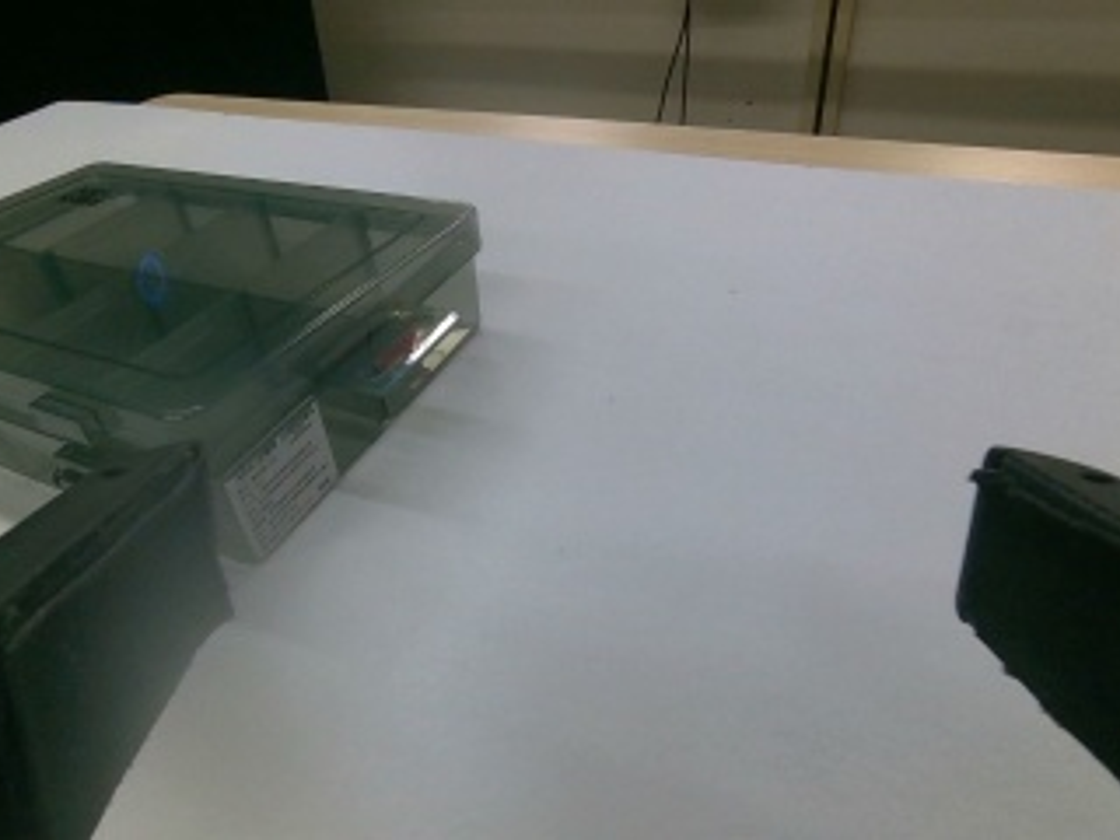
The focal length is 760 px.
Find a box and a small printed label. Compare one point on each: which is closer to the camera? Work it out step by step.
Box: pixel (148, 306), depth ≈ 24.2 cm
Small printed label: pixel (285, 477), depth ≈ 20.0 cm
Compare the depths: 20.0 < 24.2
Closer to the camera: small printed label
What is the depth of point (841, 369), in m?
0.241
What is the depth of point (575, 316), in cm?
28.0
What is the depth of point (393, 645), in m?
0.176
